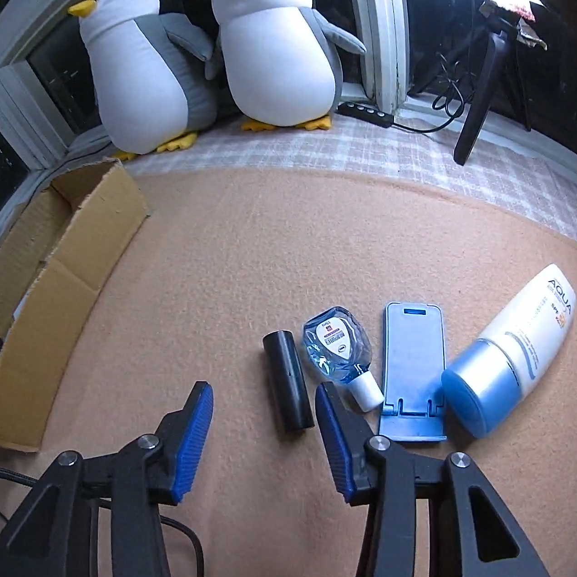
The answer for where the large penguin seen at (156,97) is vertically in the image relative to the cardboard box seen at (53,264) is up.
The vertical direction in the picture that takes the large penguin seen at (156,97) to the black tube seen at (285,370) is down.
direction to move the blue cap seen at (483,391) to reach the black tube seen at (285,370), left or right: left
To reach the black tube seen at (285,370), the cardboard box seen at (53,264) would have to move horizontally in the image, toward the right.
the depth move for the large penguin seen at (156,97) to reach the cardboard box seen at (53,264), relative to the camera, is closer
